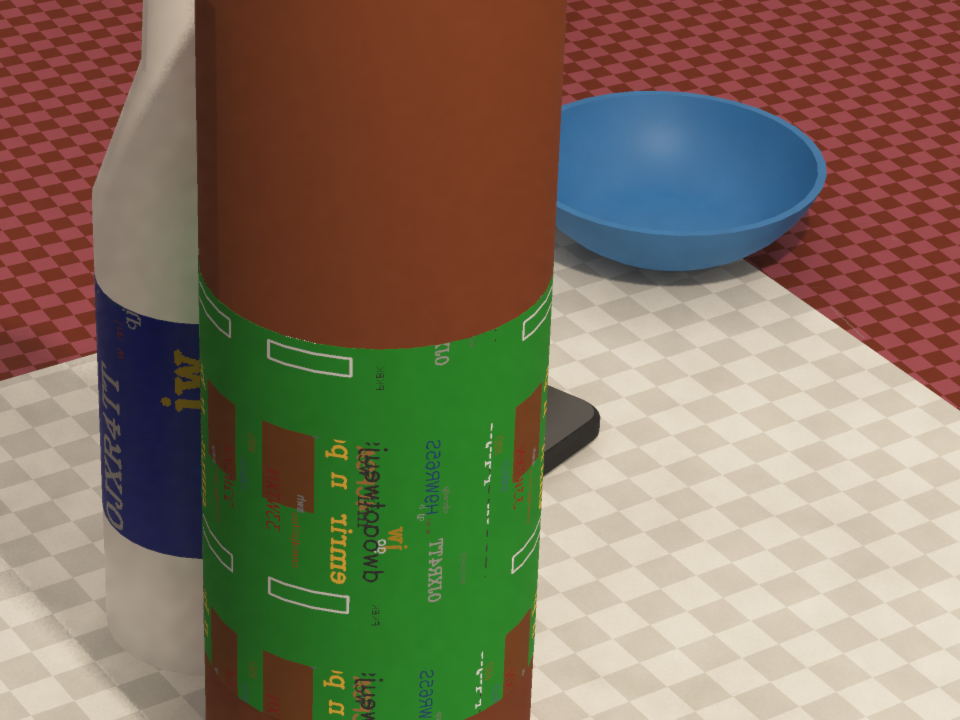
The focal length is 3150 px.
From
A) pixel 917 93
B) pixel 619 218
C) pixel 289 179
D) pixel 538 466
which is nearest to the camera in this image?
pixel 289 179

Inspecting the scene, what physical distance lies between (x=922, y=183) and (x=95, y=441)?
342 mm

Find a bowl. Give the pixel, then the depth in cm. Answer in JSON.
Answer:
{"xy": [680, 178], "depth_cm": 114.0}

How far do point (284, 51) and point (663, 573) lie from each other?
0.283 meters

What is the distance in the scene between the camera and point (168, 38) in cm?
80.3

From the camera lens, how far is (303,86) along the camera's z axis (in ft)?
2.329

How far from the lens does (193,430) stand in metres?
0.845

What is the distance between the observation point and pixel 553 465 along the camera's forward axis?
98.1 centimetres

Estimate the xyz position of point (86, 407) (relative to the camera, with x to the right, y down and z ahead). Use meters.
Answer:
(-0.126, 0.015, 1.006)

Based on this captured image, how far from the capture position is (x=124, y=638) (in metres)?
0.894

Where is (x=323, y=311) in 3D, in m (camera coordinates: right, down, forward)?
(-0.037, -0.011, 0.738)

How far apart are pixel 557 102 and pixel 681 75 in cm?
49.0

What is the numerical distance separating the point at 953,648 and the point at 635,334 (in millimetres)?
193

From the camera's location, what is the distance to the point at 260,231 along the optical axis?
0.736 m

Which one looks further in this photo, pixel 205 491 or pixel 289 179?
pixel 205 491

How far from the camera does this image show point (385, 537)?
2.526 ft

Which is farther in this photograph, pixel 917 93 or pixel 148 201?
pixel 917 93

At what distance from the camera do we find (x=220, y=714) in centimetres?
82.6
